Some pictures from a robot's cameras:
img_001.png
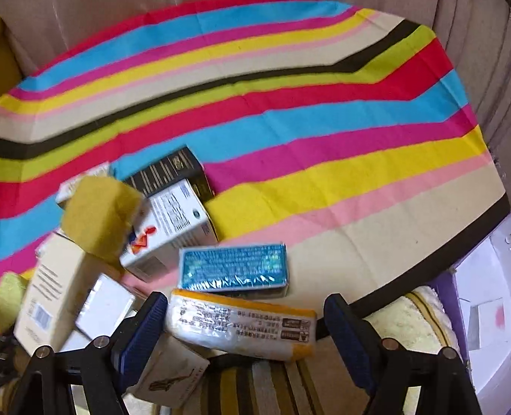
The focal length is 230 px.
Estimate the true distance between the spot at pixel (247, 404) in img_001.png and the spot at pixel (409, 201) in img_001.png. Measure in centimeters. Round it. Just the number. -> 22
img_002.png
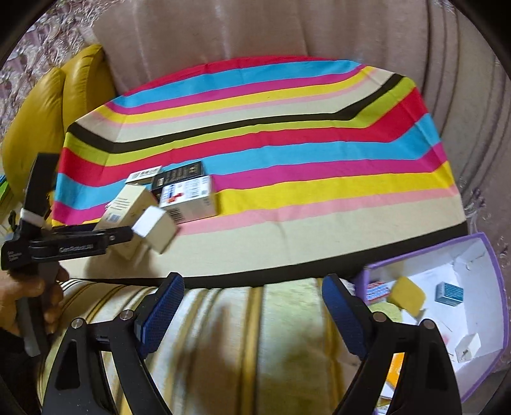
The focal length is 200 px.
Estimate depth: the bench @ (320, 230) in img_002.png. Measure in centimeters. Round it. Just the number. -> 23
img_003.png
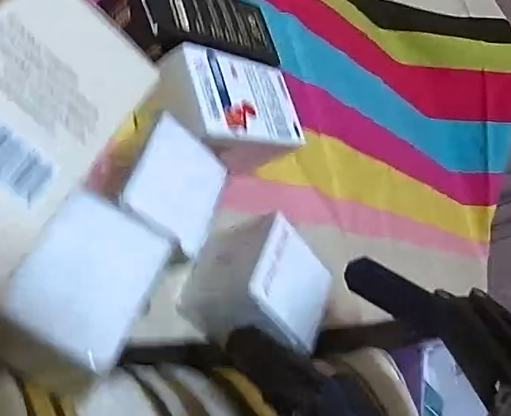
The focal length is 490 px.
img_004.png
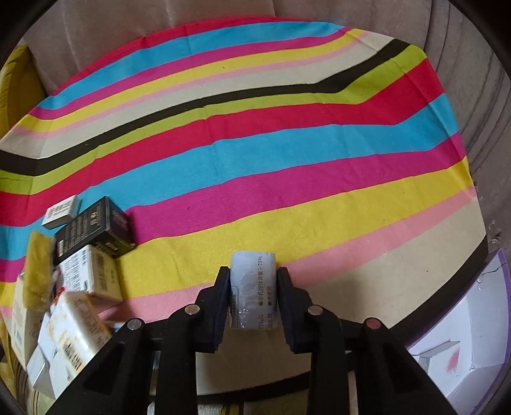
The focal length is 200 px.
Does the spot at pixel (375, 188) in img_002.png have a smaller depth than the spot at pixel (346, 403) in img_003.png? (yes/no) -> no
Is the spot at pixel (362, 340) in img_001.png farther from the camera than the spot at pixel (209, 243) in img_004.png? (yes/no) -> no
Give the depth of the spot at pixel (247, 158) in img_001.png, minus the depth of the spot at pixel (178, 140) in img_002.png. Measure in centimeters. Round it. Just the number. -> -19
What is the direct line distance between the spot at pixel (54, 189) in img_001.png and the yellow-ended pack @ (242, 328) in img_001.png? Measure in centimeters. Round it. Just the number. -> 32
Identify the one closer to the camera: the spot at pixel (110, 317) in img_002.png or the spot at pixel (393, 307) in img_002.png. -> spot at pixel (110, 317) in img_002.png
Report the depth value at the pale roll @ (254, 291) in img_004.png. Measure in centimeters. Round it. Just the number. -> 10
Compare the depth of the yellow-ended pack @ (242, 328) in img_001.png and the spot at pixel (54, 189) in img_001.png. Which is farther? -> spot at pixel (54, 189) in img_001.png
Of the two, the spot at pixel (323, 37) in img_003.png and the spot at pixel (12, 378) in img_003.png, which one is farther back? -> spot at pixel (323, 37) in img_003.png
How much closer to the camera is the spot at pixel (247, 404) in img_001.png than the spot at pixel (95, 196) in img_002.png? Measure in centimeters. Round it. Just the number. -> 25
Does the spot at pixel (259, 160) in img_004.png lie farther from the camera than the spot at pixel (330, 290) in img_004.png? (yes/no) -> yes
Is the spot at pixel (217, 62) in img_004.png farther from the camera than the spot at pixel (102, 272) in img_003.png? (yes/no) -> yes
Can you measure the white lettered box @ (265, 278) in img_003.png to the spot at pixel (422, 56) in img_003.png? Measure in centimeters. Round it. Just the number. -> 51
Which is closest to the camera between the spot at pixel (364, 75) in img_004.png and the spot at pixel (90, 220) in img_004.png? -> spot at pixel (90, 220) in img_004.png
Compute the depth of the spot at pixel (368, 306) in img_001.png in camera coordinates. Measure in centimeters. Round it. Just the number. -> 14
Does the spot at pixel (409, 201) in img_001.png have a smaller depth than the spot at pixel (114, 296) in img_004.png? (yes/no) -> no
